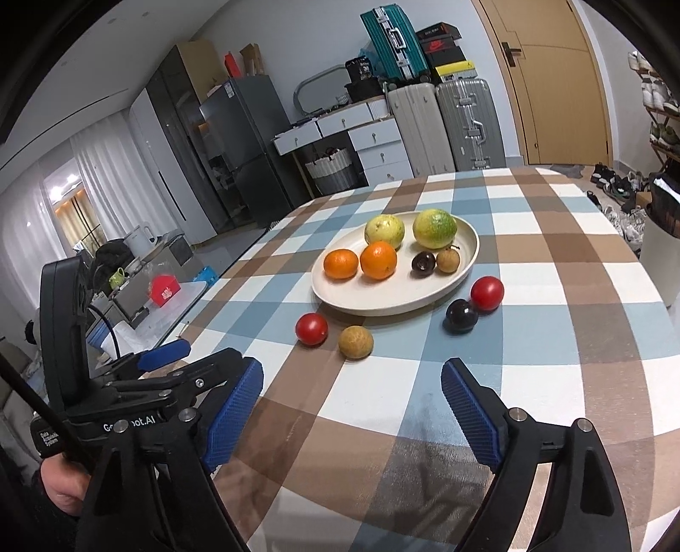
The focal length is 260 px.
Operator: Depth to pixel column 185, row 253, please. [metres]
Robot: about 1.682 metres
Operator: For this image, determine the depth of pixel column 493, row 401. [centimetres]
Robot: about 7.8 centimetres
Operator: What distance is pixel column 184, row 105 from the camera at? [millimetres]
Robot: about 1732 millimetres
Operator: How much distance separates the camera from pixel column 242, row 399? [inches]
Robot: about 3.5 inches
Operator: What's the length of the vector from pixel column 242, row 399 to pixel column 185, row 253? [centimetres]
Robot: about 204.5 centimetres
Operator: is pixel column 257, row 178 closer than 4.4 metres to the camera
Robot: yes
